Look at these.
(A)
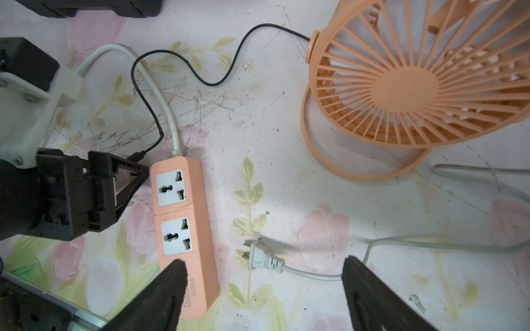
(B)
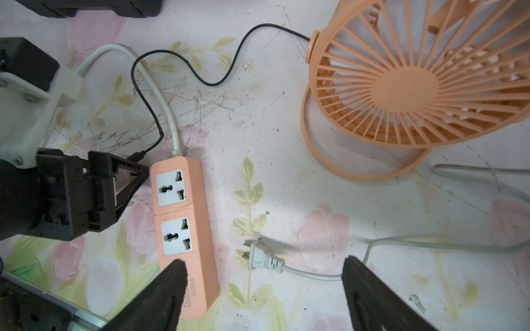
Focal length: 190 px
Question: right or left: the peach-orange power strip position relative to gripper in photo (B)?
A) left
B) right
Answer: A)

